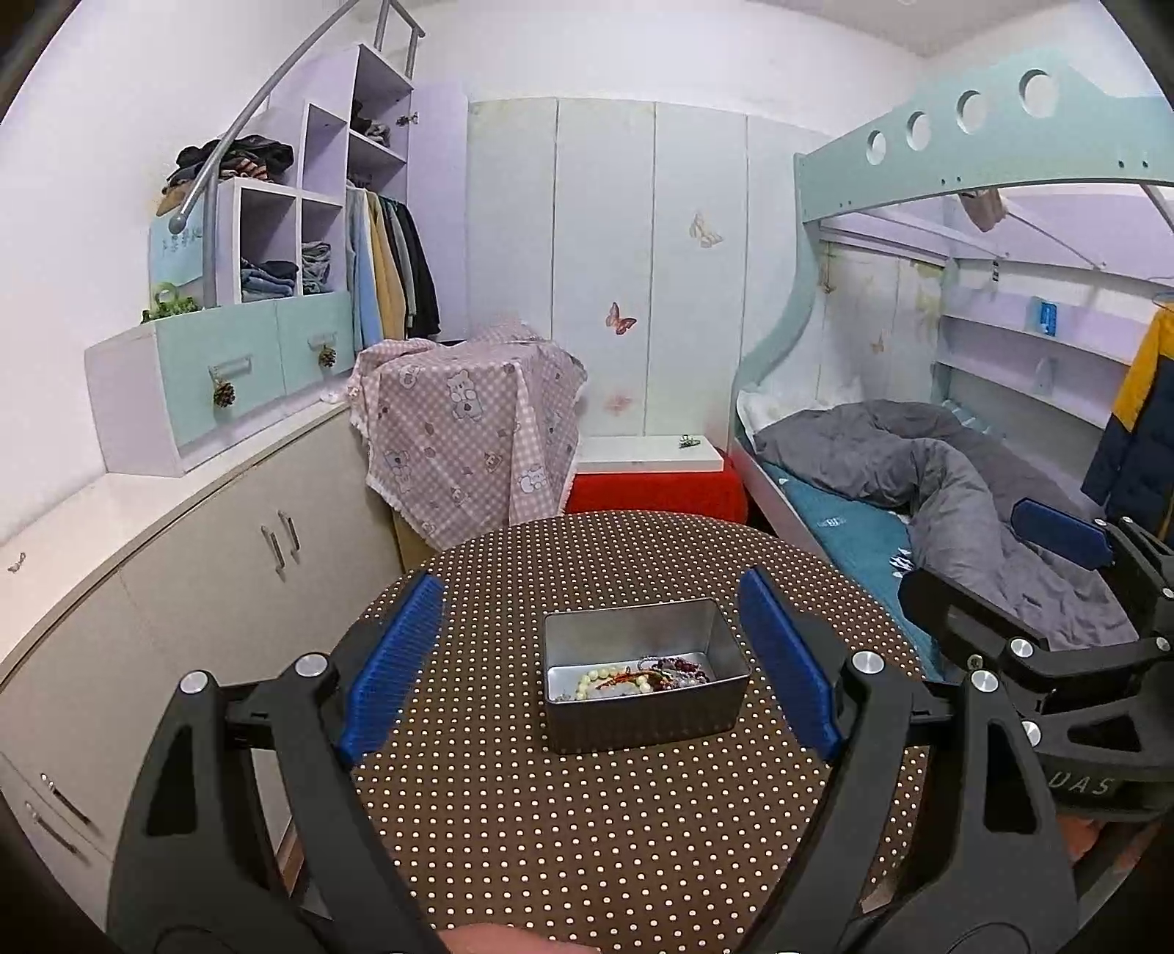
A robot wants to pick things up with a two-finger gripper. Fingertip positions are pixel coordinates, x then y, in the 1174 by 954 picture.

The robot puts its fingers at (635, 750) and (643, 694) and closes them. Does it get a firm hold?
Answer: Yes

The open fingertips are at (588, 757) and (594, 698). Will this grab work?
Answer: Yes

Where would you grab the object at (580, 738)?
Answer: [[643, 754], [655, 689]]

